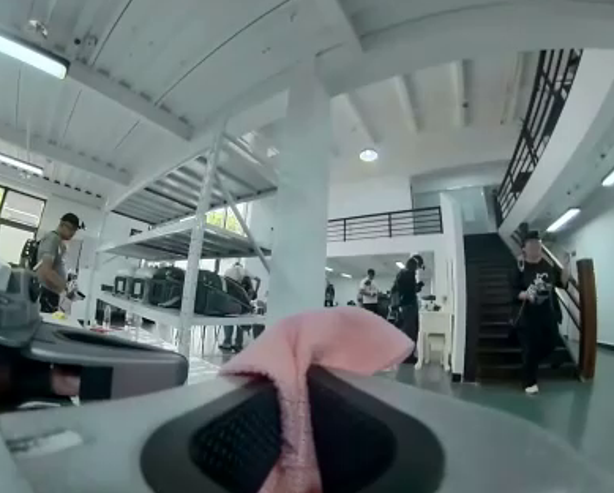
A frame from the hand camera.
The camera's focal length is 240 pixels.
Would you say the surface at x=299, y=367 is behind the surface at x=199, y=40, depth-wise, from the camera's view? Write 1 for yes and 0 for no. 0
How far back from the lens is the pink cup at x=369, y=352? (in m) not visible
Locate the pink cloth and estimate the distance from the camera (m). x=303, y=361, 0.10 m
